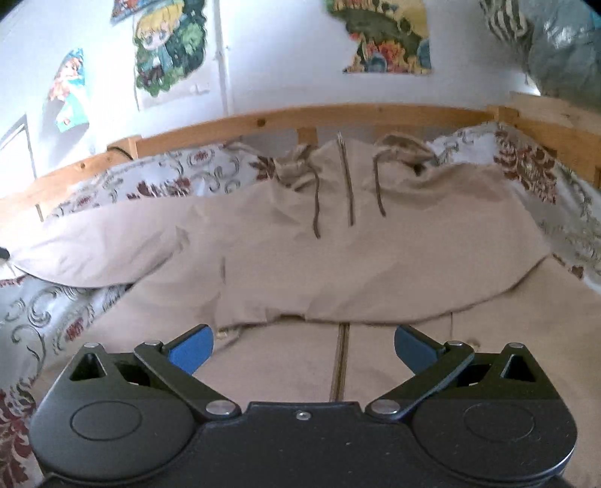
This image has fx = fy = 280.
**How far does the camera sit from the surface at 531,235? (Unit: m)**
0.275

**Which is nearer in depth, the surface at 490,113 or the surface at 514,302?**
surface at 514,302

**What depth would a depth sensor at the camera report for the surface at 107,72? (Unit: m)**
0.596

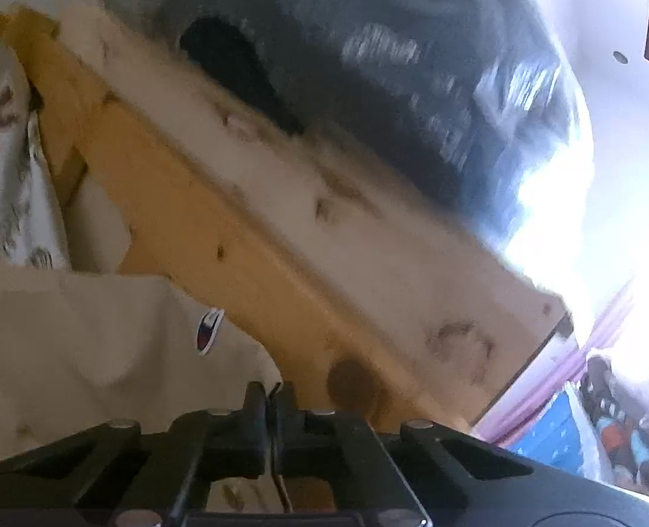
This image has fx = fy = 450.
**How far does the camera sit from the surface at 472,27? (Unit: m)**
0.178

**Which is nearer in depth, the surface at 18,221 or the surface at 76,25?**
surface at 18,221

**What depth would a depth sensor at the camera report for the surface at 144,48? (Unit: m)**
0.329

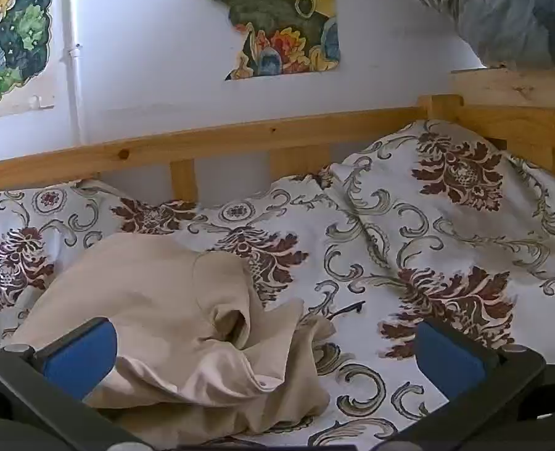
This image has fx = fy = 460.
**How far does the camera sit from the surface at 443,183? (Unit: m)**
0.659

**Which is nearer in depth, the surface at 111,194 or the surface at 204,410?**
surface at 204,410

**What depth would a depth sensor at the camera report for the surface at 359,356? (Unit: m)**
0.428

